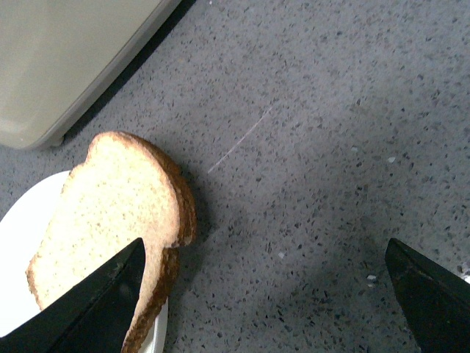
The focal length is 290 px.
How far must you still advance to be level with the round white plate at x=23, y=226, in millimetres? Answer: 101 millimetres
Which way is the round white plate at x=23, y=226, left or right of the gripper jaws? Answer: left
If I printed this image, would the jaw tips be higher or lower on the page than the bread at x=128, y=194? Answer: lower
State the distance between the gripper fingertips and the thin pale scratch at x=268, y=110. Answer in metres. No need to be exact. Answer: 0.10 metres
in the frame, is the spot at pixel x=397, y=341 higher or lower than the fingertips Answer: lower
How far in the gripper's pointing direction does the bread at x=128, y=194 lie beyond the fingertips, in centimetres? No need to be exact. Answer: 5 centimetres
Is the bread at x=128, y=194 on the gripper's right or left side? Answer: left
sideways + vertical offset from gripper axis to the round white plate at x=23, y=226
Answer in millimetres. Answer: 173 millimetres to the left / 75 millimetres down
